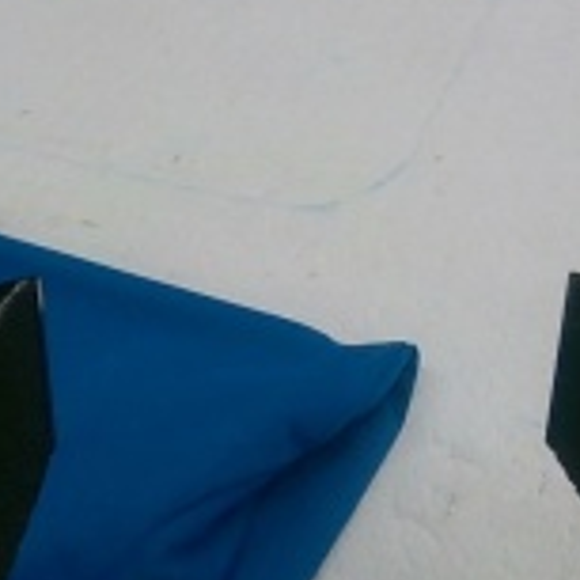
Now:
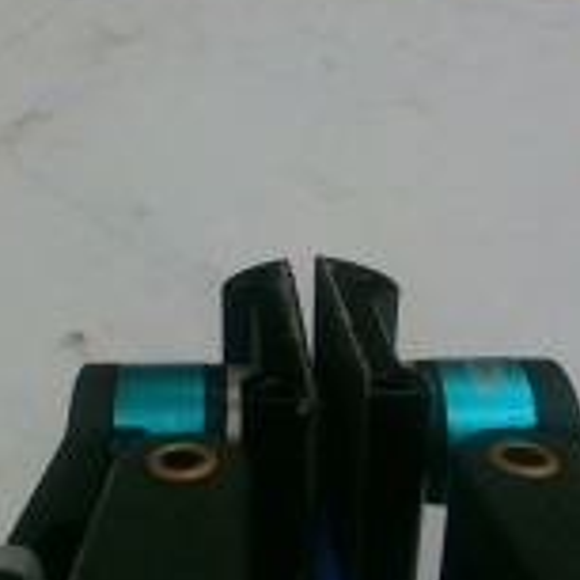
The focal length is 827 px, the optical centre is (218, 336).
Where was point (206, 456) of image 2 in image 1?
on the gripper
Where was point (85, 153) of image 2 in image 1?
out of view
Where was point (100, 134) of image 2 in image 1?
out of view
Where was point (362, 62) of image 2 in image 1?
out of view
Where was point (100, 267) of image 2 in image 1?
out of view
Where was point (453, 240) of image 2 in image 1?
out of view
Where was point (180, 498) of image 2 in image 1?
on the gripper
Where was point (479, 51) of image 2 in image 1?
out of view
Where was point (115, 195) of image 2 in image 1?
out of view
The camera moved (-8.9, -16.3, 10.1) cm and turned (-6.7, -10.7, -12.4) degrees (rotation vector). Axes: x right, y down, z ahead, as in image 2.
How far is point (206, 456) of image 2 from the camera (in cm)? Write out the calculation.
In image 1: it moves with the camera, so can't triangulate
Depth ≈ 7.4 cm
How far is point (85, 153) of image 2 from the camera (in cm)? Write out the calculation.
In image 1: out of view, so can't triangulate
Depth ≈ 32.9 cm
